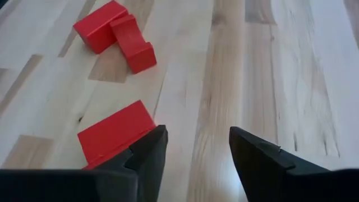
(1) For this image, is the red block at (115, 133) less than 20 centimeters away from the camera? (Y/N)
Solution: Y
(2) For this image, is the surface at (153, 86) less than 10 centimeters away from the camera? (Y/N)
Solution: N
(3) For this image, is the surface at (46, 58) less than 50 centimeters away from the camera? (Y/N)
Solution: Y
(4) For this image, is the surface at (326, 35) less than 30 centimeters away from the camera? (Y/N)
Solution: Y
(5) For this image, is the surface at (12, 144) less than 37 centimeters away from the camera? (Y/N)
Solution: Y
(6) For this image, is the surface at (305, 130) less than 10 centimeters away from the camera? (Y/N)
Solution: N
